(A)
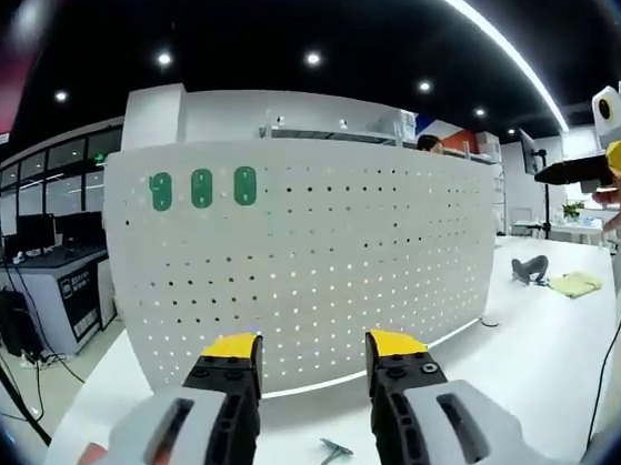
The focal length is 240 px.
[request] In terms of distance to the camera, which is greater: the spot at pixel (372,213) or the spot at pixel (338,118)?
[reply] Between the spot at pixel (372,213) and the spot at pixel (338,118), the object deeper in the scene is the spot at pixel (338,118).
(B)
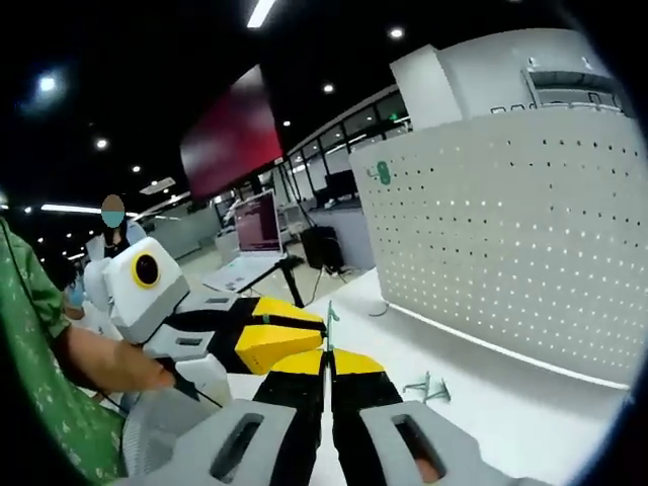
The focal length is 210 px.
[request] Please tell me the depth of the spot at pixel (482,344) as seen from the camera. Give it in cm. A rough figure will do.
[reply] The spot at pixel (482,344) sits 29 centimeters from the camera.
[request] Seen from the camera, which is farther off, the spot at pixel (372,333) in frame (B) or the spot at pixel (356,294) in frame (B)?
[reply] Between the spot at pixel (372,333) in frame (B) and the spot at pixel (356,294) in frame (B), the one lying at greater depth is the spot at pixel (356,294) in frame (B).
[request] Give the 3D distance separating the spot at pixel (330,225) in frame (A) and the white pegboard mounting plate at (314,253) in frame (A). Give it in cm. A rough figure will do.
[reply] Straight-line distance, the spot at pixel (330,225) in frame (A) to the white pegboard mounting plate at (314,253) in frame (A): 4 centimeters.
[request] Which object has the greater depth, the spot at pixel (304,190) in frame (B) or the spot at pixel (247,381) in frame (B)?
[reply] When the spot at pixel (304,190) in frame (B) and the spot at pixel (247,381) in frame (B) are compared by camera distance, the farther is the spot at pixel (304,190) in frame (B).
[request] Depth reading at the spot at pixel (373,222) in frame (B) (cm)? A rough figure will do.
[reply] The spot at pixel (373,222) in frame (B) has a depth from the camera of 45 centimeters.
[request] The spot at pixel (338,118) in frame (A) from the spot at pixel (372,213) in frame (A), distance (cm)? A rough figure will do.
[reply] The distance separating the spot at pixel (338,118) in frame (A) and the spot at pixel (372,213) in frame (A) is roughly 300 centimeters.
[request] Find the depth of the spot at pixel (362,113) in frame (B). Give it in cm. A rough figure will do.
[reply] The spot at pixel (362,113) in frame (B) is at a depth of 363 centimeters.
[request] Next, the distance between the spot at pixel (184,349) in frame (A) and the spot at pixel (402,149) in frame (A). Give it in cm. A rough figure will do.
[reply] The segment joining the spot at pixel (184,349) in frame (A) and the spot at pixel (402,149) in frame (A) has a length of 42 centimeters.
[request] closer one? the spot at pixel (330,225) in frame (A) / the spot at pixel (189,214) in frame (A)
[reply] When the spot at pixel (330,225) in frame (A) and the spot at pixel (189,214) in frame (A) are compared by distance to the camera, the closer is the spot at pixel (189,214) in frame (A).
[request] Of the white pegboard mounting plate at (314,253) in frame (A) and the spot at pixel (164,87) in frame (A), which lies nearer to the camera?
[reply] In the comparison between the white pegboard mounting plate at (314,253) in frame (A) and the spot at pixel (164,87) in frame (A), the closer to the camera is the white pegboard mounting plate at (314,253) in frame (A).
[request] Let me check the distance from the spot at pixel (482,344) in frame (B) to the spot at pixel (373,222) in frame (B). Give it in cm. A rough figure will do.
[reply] The actual distance between the spot at pixel (482,344) in frame (B) and the spot at pixel (373,222) in frame (B) is close to 34 centimeters.
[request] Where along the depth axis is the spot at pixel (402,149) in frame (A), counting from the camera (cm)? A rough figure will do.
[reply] The camera is separated from the spot at pixel (402,149) in frame (A) by 32 centimeters.
